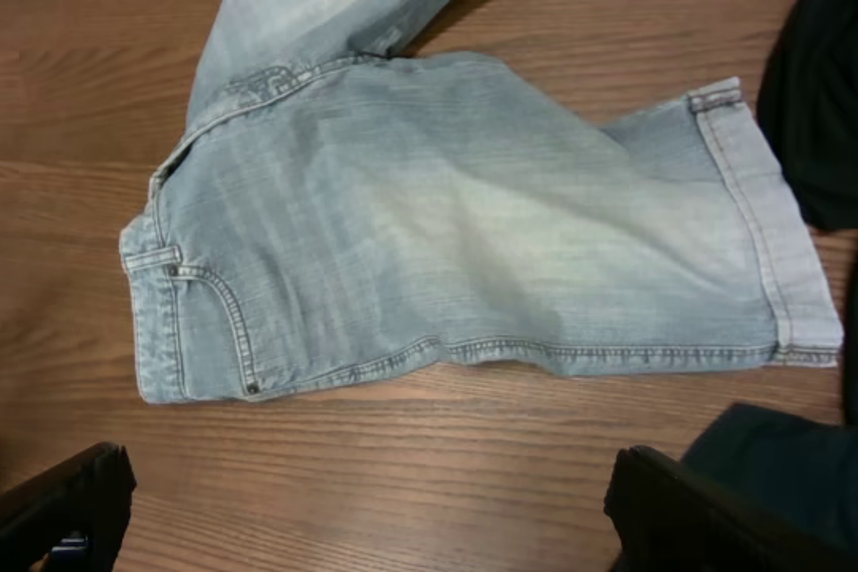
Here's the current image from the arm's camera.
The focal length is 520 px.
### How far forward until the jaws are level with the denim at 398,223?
Roughly 305 mm.

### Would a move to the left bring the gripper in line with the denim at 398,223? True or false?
False.

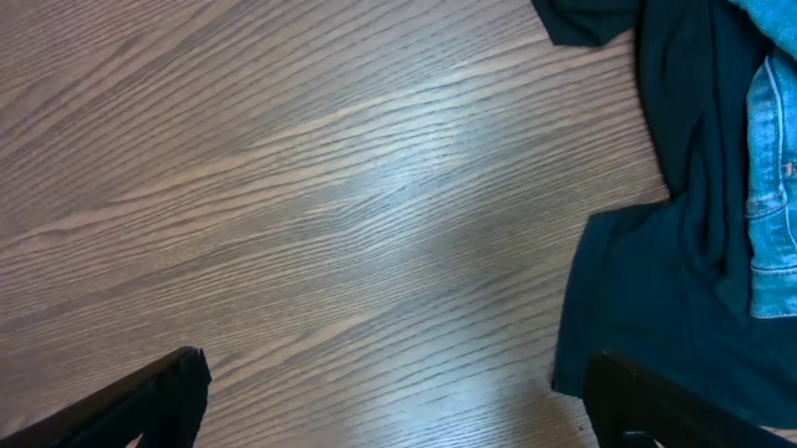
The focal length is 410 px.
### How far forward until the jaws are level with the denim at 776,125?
Roughly 166 mm.

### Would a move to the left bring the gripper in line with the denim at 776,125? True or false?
False.

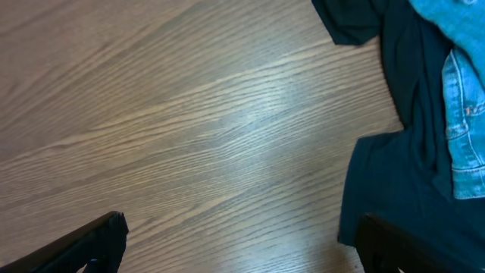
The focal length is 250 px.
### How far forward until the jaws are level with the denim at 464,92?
Roughly 181 mm.

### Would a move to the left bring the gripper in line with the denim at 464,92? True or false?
False.

